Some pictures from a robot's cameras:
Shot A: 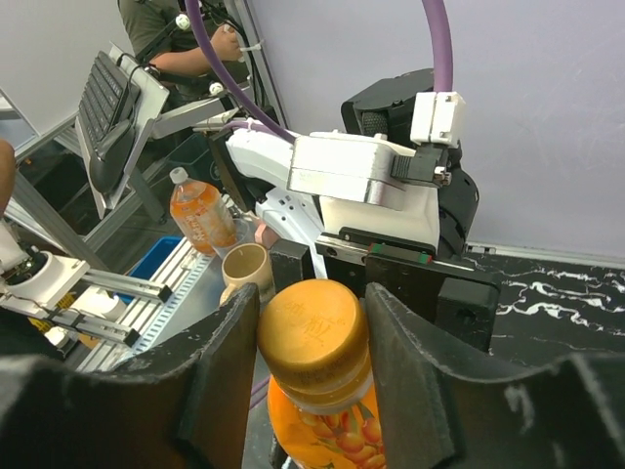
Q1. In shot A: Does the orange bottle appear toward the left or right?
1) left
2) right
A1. 1

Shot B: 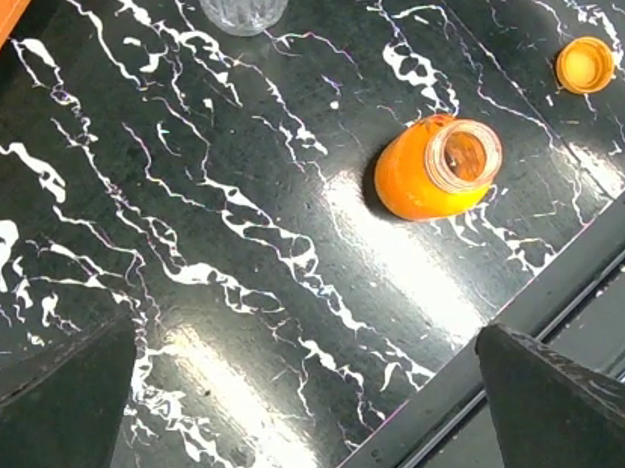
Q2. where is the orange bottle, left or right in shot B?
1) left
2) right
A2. 2

